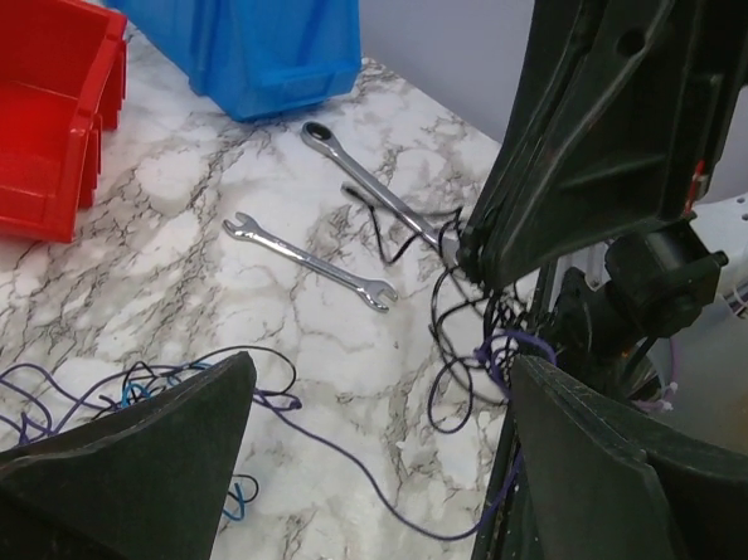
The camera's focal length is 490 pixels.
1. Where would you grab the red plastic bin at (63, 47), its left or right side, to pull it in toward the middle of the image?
right
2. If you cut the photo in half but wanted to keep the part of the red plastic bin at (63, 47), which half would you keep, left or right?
left
